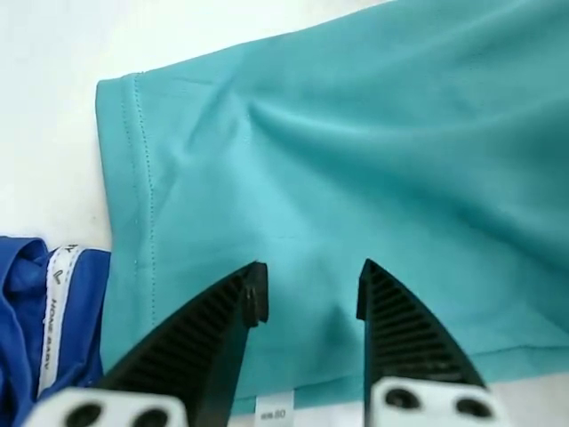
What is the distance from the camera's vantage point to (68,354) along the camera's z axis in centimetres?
16.0

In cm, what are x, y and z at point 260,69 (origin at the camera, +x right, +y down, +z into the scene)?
(-1.1, -6.6, 18.6)

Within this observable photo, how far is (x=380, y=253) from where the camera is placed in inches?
6.14

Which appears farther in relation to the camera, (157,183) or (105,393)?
(157,183)

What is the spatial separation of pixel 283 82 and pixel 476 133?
3.30 inches

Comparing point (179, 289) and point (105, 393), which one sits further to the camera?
point (179, 289)

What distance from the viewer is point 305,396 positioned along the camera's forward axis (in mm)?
147

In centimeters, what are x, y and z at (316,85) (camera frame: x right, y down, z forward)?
(1.4, -5.6, 17.8)

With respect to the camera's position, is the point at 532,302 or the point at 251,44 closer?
the point at 532,302

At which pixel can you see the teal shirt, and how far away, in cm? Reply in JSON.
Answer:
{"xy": [356, 143], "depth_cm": 16.6}

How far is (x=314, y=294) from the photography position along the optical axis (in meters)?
0.155

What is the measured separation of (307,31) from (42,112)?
0.145 meters

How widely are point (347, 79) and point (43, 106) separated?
0.161m

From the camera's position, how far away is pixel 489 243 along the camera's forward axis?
148mm

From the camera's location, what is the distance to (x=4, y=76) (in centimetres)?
22.8

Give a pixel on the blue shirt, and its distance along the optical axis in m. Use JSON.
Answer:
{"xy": [44, 321], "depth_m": 0.168}

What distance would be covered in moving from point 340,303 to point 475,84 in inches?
4.05

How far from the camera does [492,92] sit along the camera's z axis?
0.160 m

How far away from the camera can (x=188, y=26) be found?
20.8 cm
